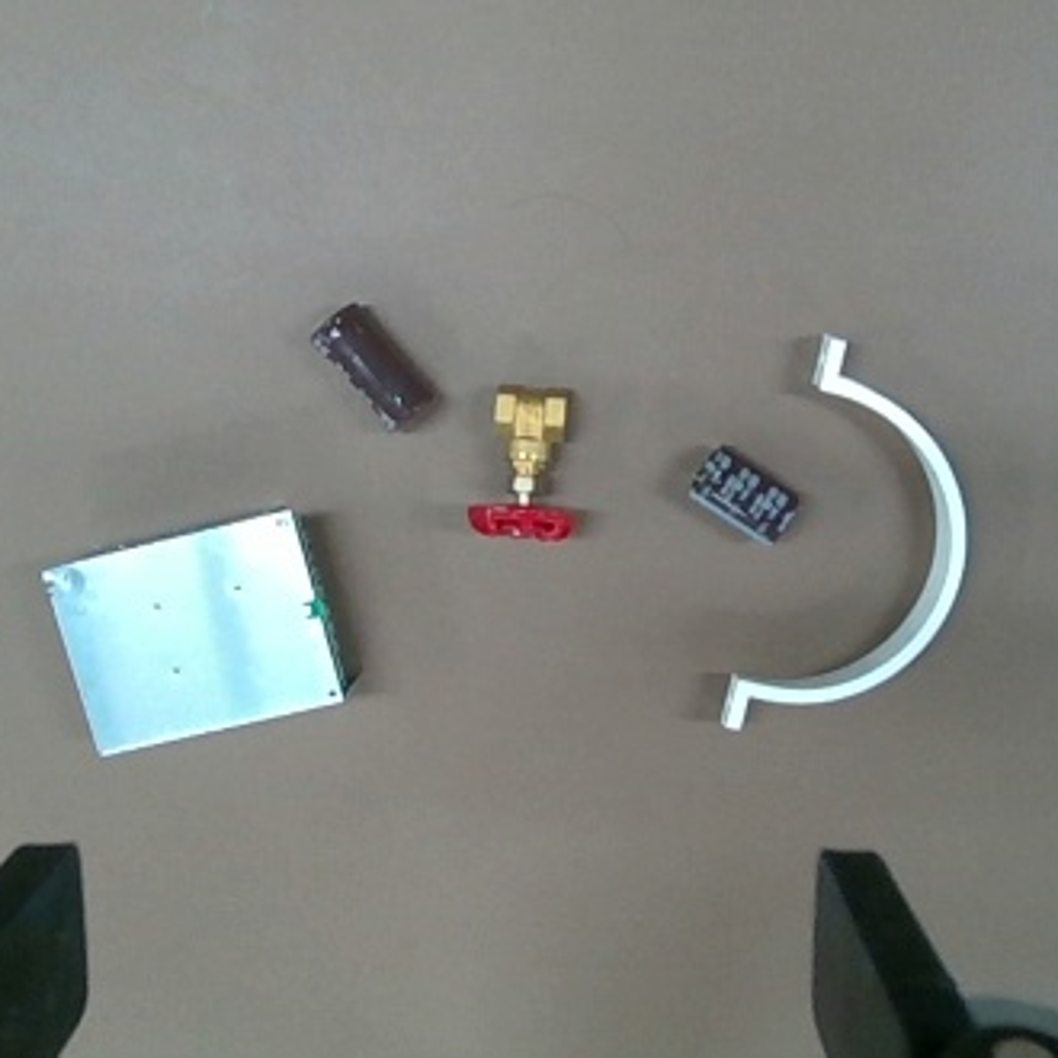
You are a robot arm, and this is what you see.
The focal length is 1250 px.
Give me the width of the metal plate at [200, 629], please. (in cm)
13.1 centimetres
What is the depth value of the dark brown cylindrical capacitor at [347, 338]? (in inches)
23.6 inches
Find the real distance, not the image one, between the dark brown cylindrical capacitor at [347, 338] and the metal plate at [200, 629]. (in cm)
16.0 centimetres
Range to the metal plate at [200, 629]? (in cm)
60.7 centimetres
